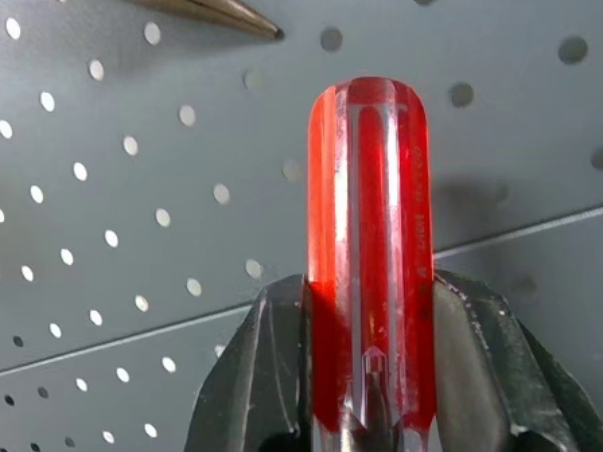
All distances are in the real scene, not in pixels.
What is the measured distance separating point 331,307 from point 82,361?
0.147 metres

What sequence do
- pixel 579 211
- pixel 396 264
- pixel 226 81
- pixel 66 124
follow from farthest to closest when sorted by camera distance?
pixel 66 124 → pixel 226 81 → pixel 579 211 → pixel 396 264

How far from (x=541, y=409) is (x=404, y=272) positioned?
3.4cm

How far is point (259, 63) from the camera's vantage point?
0.144 meters

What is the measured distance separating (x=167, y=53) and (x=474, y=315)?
11.8cm

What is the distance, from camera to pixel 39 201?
0.191 metres

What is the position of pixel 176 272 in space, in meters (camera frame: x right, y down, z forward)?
(-0.041, 0.015, 0.176)

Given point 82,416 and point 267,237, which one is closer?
point 267,237

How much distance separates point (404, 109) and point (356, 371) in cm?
4.8

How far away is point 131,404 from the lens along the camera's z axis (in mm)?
199

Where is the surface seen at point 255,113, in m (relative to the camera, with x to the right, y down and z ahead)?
(-0.013, -0.031, 0.148)

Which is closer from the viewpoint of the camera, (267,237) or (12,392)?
(267,237)

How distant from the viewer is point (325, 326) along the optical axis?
0.094 metres

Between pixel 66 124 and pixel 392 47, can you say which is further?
pixel 66 124

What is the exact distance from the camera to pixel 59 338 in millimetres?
207

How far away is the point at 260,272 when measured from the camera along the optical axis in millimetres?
165

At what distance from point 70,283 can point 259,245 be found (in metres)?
0.082

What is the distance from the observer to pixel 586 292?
0.418 ft

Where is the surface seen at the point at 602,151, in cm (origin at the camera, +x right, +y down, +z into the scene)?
(6.9, -1.7, 11.9)

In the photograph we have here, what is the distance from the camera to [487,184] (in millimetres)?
132

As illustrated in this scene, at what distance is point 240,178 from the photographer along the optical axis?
0.156 m

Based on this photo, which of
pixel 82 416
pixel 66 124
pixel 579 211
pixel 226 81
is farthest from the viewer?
pixel 82 416

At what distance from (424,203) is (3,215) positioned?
168 millimetres
